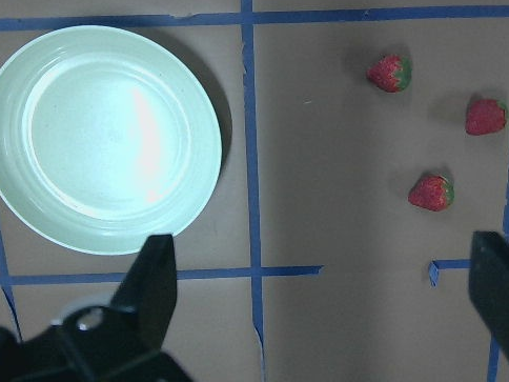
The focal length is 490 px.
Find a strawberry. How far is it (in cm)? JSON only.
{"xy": [390, 74], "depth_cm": 40.7}
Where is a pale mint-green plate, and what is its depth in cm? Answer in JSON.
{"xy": [101, 140], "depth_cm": 43.2}
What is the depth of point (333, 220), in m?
0.46
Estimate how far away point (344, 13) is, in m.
0.42
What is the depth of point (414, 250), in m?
0.47
